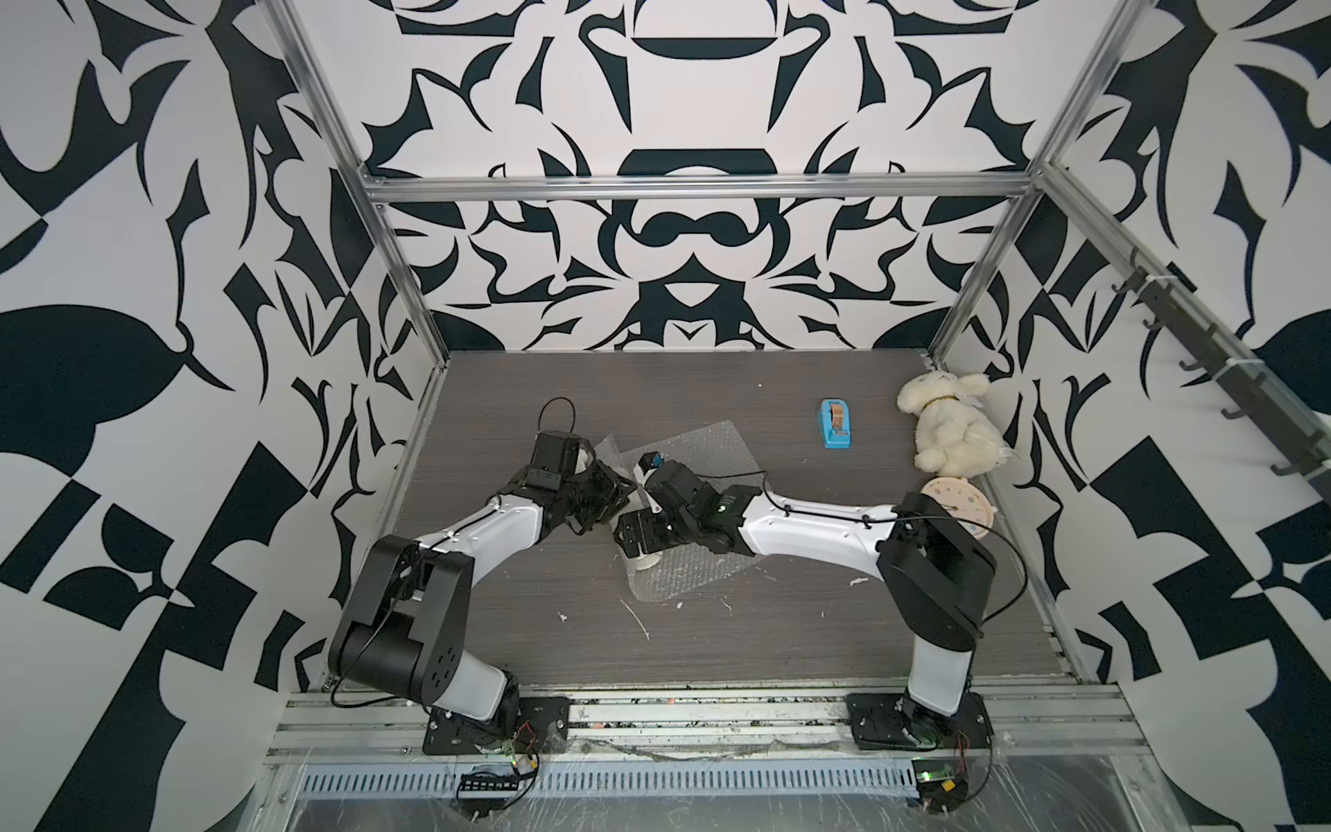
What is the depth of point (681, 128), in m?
0.89
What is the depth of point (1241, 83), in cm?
61.4
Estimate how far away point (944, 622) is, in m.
0.47
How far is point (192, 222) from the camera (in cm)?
61.9
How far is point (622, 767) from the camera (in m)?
0.72
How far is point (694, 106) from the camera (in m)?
0.86
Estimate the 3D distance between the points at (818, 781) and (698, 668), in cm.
21.2
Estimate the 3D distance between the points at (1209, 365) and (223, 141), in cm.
126.8
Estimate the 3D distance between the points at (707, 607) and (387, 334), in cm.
81.3
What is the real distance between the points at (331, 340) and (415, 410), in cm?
33.1
